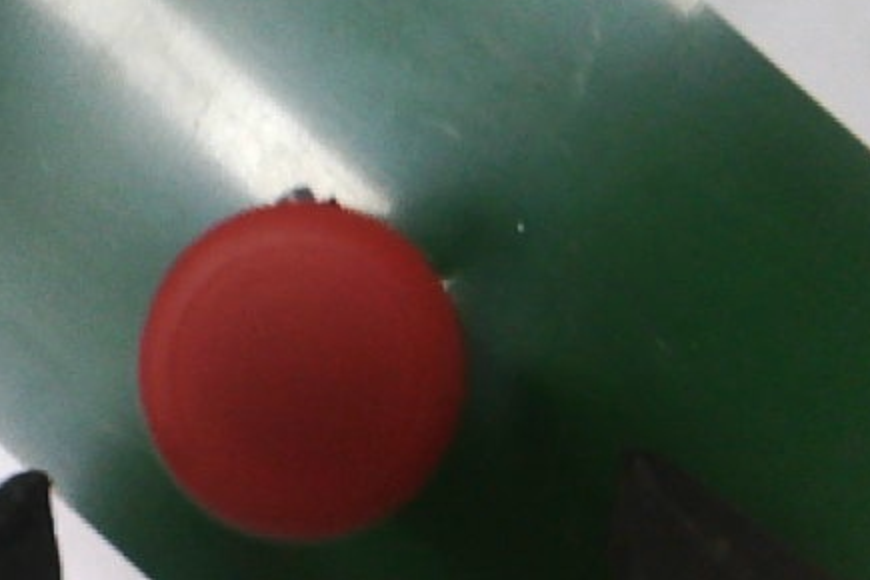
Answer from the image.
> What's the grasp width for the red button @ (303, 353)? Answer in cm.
approx. 4.2 cm
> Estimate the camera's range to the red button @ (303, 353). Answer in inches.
approx. 4.9 in
